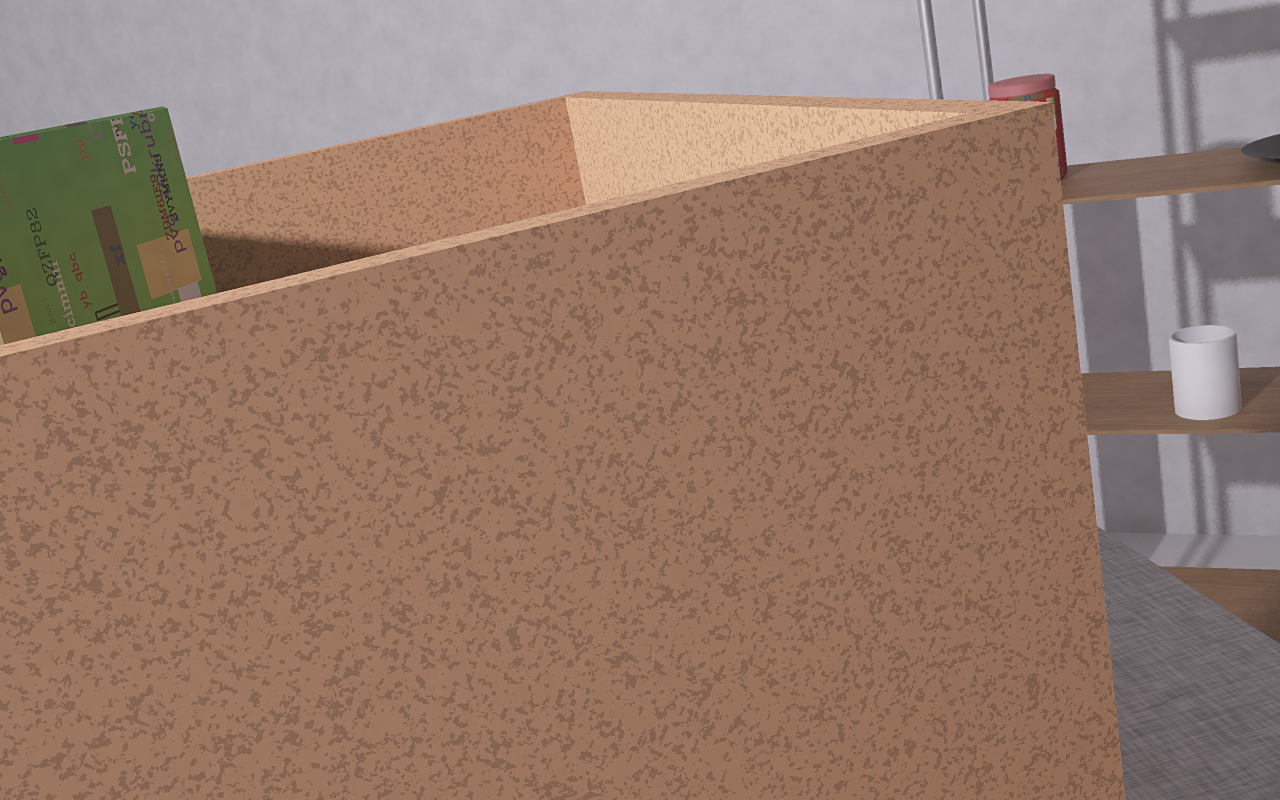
### What's the distance between pixel (234, 284) and pixel (385, 119) in inches? Round it. Digits only.
108

### Pixel (234, 284) is it farther from camera than pixel (385, 119)?
No

### Say the depth of pixel (1031, 573). Answer in inches. Round it. Digits only.
12

### Which of these two is further from the camera: pixel (1021, 710), pixel (253, 113)?
pixel (253, 113)

### What's the depth of pixel (393, 564) in this frame in inches? Round it. Digits only.
10

